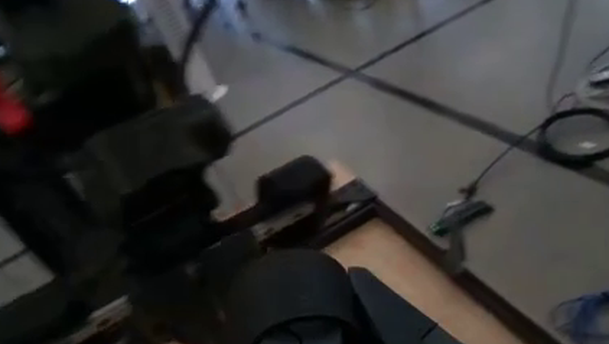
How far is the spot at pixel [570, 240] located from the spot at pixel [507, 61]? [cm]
around 132.4 centimeters
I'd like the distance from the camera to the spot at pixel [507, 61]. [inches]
around 97.8 inches
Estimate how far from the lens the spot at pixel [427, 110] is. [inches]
around 92.9 inches
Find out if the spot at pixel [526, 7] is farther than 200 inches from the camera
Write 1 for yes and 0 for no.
0
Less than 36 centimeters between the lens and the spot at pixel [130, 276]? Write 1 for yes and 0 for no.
1
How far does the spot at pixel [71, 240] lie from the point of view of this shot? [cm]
around 53.3 centimeters
